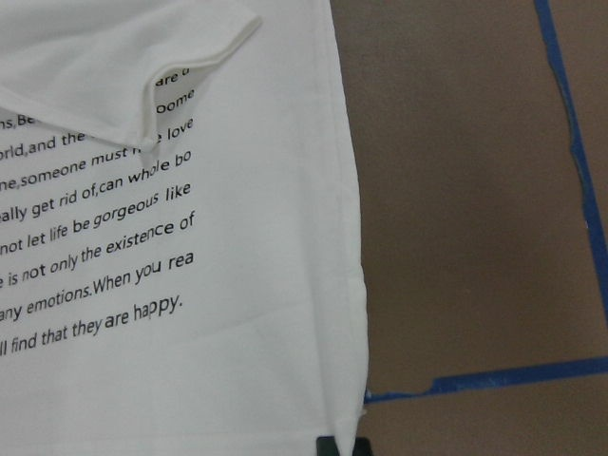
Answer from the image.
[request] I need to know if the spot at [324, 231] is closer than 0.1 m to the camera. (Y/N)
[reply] N.
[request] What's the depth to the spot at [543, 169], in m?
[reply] 0.304 m.
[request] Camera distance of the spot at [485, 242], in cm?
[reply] 30.2 cm.
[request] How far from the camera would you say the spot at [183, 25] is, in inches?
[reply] 11.5 in.
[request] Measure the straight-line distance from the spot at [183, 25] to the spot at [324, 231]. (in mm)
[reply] 172 mm.
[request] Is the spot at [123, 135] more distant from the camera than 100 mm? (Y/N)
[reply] Y.
